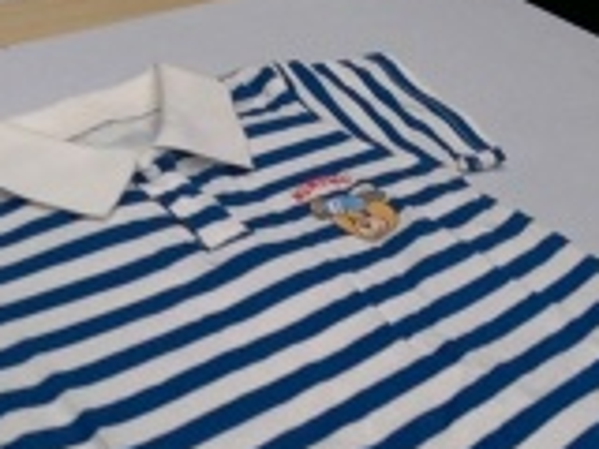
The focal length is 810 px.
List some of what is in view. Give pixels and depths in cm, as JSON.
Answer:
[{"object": "romper", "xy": [267, 368], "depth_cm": 28.0}]

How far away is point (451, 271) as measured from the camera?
1.138 ft

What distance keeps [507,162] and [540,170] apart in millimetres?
18

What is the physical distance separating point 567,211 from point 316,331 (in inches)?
6.62

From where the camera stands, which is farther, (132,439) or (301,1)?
(301,1)

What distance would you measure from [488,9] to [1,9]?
34.3 centimetres

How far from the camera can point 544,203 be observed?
412 millimetres

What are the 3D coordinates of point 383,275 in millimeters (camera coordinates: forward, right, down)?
(338, 34, 21)

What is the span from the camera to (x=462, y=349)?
1.015 ft

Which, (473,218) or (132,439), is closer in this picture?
(132,439)

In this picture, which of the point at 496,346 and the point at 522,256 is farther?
the point at 522,256

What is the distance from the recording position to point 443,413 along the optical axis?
0.284 m

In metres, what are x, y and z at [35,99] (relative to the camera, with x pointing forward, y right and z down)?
(0.395, -0.131, -0.062)

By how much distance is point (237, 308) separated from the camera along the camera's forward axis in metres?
0.302

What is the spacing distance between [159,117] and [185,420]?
168 mm

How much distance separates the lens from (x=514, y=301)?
34.2 cm

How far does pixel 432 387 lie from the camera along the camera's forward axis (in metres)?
0.293

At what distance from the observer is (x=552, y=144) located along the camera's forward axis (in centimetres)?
46.4
